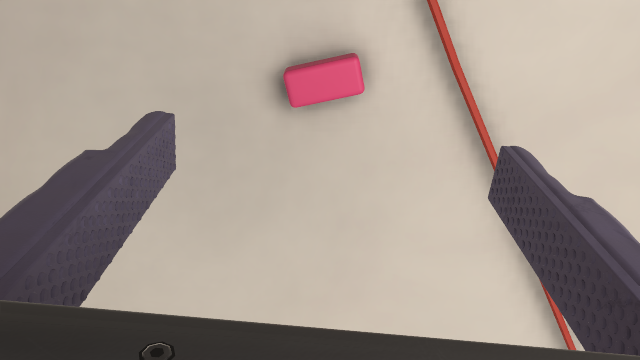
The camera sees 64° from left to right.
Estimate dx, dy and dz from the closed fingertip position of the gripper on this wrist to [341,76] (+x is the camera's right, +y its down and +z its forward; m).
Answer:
(0.008, -0.059, 0.131)

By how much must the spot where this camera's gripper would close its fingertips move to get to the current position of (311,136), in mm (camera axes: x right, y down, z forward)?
(-13, -23, 170)

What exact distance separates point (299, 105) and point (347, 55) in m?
0.046

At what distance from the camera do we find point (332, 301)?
1.437 feet

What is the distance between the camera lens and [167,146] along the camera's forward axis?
0.193 m

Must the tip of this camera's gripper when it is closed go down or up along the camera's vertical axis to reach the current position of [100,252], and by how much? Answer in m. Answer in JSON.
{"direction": "down", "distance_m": 0.029}

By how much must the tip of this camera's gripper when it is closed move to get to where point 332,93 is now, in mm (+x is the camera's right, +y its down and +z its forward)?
(2, -49, 136)

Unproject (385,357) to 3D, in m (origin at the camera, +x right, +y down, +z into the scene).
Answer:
(0.009, 0.026, 0.074)

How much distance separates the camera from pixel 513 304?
43.7cm

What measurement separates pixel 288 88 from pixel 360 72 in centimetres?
4.9

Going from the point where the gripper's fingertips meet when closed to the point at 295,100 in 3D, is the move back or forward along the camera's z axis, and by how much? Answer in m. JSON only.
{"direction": "forward", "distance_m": 0.138}

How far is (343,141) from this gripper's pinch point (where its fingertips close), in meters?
0.172

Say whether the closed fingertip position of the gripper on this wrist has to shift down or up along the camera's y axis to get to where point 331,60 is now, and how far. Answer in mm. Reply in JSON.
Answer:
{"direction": "up", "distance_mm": 70}

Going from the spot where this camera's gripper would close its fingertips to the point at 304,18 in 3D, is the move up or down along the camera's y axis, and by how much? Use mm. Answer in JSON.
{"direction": "up", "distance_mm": 99}

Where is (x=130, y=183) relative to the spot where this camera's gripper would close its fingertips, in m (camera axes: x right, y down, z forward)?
(-0.064, 0.010, -0.051)

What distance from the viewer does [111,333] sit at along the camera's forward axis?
0.073 metres

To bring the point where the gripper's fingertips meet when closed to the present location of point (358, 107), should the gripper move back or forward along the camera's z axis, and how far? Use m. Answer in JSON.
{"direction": "forward", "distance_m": 0.160}

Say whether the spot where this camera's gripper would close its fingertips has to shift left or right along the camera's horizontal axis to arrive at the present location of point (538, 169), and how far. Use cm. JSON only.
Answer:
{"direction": "right", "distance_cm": 7.1}

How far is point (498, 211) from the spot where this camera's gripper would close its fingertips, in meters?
0.067

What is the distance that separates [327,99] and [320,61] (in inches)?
1.02
